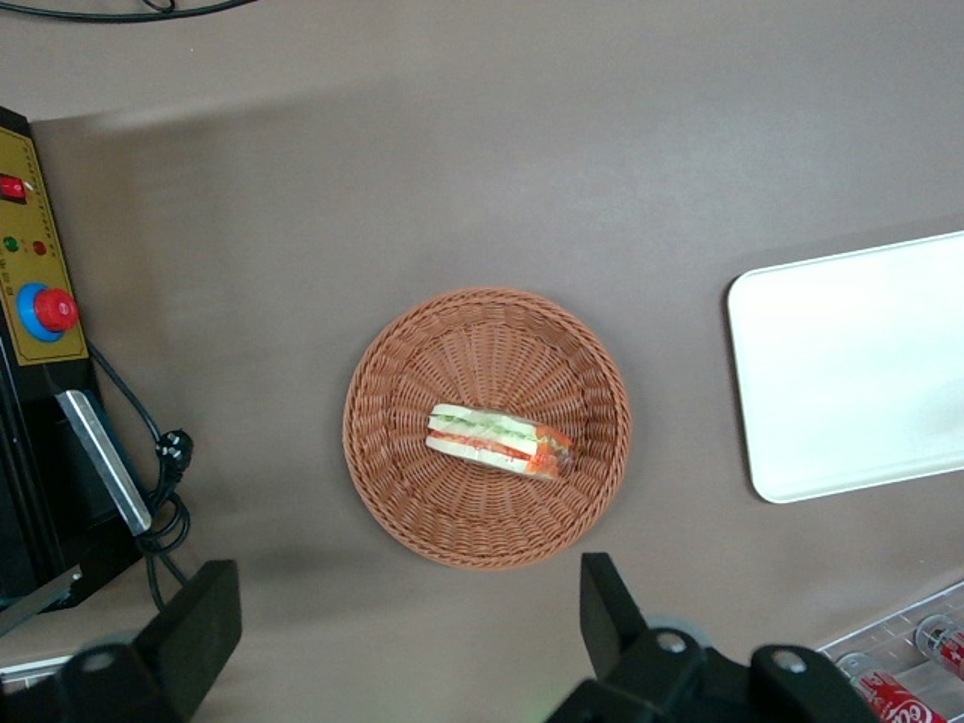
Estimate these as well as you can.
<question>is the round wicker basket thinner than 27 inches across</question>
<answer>yep</answer>
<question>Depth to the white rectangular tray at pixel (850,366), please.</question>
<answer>25.6 inches</answer>
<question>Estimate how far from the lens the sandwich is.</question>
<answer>21.5 inches</answer>
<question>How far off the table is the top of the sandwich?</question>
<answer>5.3 inches</answer>
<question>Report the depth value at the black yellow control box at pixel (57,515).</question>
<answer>20.9 inches</answer>
